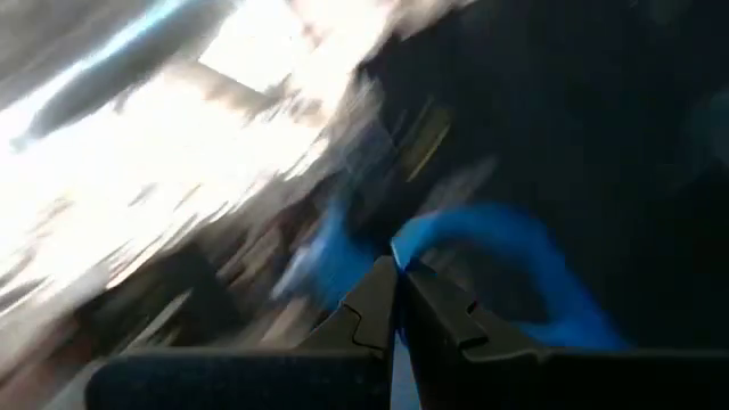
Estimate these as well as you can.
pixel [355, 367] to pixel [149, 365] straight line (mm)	20
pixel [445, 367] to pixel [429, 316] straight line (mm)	11
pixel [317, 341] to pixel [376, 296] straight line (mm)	19
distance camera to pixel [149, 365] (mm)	35
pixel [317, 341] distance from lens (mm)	60
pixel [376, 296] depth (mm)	77
